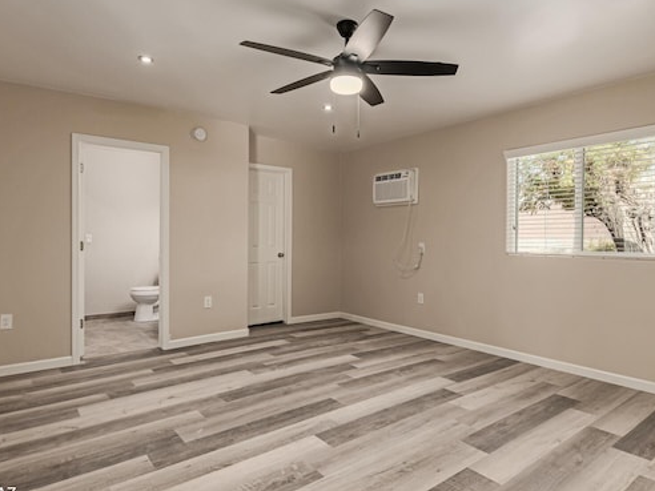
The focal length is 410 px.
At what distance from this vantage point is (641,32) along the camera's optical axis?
8.34ft

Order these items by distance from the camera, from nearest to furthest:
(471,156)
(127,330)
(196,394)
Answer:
(196,394) < (471,156) < (127,330)

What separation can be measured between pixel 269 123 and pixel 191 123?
0.87 metres

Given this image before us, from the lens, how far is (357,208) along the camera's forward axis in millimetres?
5960

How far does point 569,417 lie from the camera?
9.08ft

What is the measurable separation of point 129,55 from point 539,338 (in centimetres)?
425

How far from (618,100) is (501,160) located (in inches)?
42.8

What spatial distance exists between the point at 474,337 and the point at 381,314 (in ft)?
4.67

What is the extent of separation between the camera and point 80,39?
8.86 feet

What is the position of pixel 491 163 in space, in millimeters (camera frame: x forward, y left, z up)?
(4264, -1723, 868)

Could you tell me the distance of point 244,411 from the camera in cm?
281

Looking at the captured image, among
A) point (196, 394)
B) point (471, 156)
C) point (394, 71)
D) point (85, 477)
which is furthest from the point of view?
point (471, 156)

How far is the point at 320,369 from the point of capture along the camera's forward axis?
3703mm

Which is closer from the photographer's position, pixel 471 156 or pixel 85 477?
pixel 85 477

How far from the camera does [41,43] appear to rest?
108 inches

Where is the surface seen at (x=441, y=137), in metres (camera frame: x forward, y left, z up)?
(4.77, -1.34, 1.27)

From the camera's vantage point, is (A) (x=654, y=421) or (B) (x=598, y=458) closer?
(B) (x=598, y=458)

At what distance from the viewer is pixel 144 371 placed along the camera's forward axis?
3.64 m

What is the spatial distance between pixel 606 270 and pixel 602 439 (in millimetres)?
1538

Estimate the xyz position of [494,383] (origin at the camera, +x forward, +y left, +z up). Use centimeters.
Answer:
(339, -137, -114)

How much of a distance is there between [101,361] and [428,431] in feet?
10.2

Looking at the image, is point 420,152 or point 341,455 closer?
point 341,455

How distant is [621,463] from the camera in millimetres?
2212
